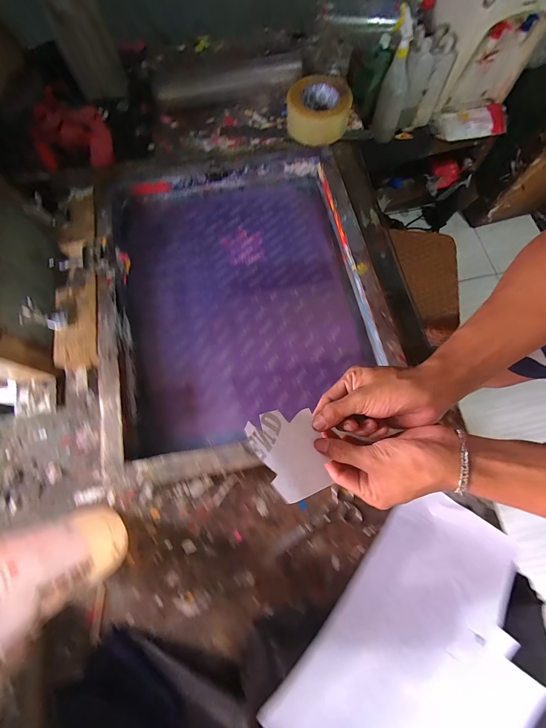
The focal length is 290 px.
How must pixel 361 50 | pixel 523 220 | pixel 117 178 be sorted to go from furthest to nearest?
pixel 523 220, pixel 361 50, pixel 117 178

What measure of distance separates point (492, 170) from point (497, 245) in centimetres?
28.3

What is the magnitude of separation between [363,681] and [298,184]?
0.745m

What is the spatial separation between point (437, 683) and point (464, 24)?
142.0cm

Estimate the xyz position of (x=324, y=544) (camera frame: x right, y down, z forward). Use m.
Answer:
(0.071, 0.249, 0.395)

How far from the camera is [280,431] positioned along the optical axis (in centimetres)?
28.3

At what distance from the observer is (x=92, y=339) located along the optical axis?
1.450 feet

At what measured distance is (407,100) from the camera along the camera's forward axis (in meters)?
0.901

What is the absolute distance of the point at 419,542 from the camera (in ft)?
1.159

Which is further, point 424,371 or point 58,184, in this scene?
point 58,184

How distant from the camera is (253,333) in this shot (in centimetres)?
48.5

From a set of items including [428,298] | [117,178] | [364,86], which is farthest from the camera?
[364,86]

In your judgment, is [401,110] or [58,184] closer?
[58,184]

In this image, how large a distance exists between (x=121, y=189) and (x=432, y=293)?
0.694m

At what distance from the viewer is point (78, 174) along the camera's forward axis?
503 millimetres

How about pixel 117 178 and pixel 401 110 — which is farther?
pixel 401 110

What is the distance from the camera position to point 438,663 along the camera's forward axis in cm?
30.6

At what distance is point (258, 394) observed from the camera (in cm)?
45.4

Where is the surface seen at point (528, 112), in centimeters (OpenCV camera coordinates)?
(88.2, -86.9, 99.0)

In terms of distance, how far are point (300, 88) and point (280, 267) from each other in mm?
371

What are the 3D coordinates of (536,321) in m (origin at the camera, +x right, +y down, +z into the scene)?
(0.249, -0.040, 0.271)

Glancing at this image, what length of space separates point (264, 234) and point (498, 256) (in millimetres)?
1166

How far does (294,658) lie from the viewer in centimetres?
30.7
